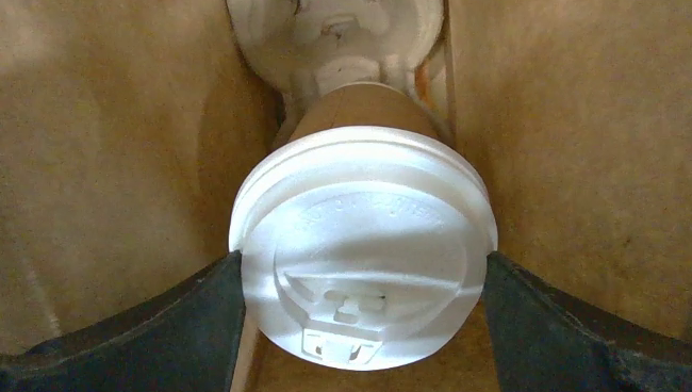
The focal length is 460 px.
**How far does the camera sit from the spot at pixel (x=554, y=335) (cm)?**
Somewhere near 8.8 centimetres.

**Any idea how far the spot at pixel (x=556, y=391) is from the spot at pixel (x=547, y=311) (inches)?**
Close to 0.6 inches.

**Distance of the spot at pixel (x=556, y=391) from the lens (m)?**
Roughly 0.087 metres.

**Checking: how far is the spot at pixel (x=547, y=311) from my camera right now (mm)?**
I'd estimate 92 millimetres.

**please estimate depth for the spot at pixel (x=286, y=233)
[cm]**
Estimated at 13.4 centimetres.

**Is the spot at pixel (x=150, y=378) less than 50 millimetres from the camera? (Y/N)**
N

